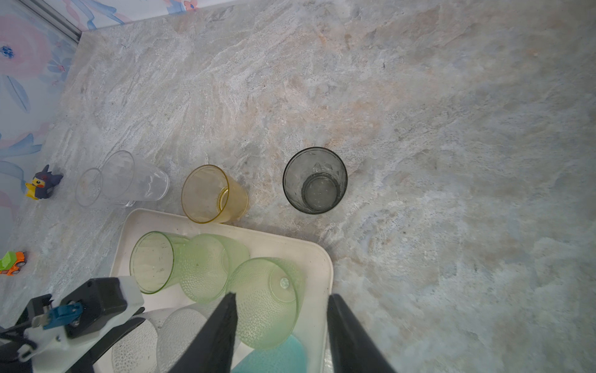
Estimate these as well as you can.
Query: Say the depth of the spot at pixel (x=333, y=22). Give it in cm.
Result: approximately 36.7 cm
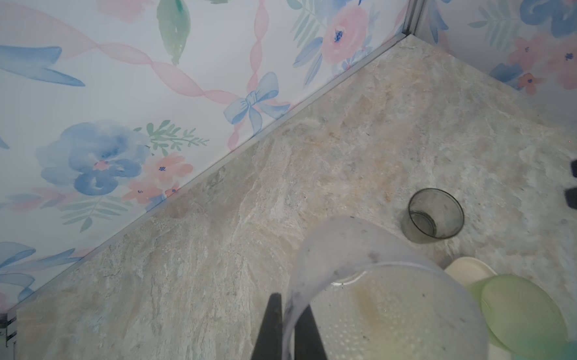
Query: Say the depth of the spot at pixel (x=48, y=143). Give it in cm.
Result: approximately 33.6 cm
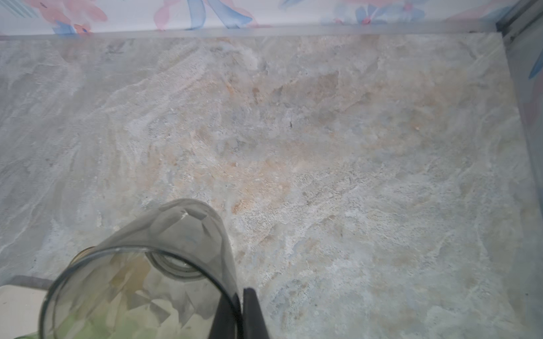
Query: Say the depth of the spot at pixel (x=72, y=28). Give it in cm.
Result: approximately 41.4 cm
